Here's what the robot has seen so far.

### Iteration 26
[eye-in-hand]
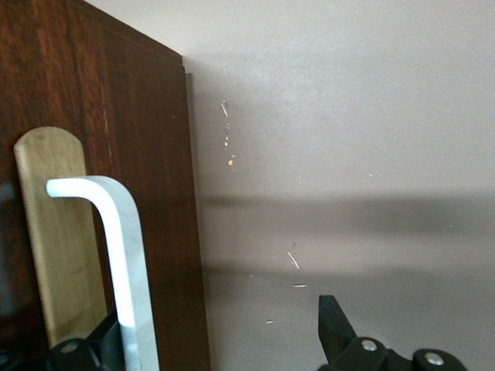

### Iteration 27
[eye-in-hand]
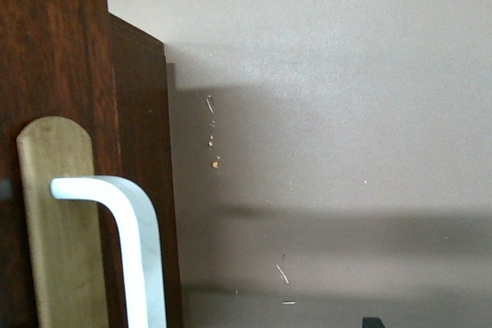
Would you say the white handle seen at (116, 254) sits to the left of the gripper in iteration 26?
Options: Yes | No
Yes
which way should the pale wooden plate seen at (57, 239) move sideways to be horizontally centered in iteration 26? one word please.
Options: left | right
right
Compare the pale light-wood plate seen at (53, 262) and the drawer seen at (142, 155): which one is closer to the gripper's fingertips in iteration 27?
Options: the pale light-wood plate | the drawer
the pale light-wood plate
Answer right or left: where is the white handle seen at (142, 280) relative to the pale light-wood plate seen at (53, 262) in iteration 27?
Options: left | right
right
